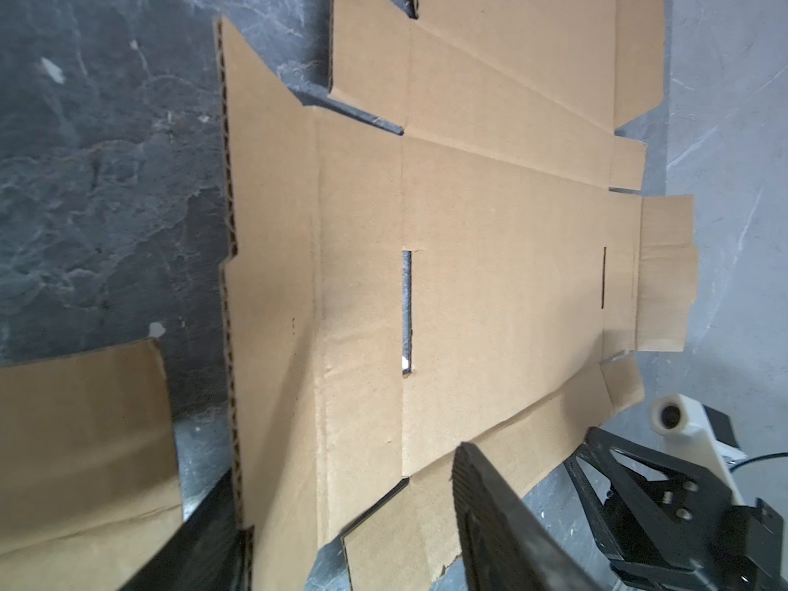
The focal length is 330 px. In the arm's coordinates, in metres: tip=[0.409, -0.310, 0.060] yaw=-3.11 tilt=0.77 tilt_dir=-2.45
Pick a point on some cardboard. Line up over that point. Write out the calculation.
Cardboard: pixel (555, 264)
Spot straight below the gripper: (308, 432)
Gap right in the image ≈ 0.221 m
Gap up in the image ≈ 0.055 m
Image right, in the arm's axes = (cos(yaw), sin(yaw)) = (cos(-3.11), sin(-3.11)) = (-1.000, -0.032)
Image up, in the arm's axes = (-sin(yaw), cos(yaw)) = (0.032, -1.000)
Move = gap right × image right + gap up × image up = 0.221 × (-1.000, -0.032) + 0.055 × (0.032, -1.000) = (-0.219, -0.062) m
New position = tip + move = (0.409, -0.310) + (-0.219, -0.062) = (0.190, -0.372) m
Distance to move = √((-0.219)² + (-0.062)²) = 0.228 m
Lined up before the move (within 0.02 m)? 0.228 ≥ 0.02, so no
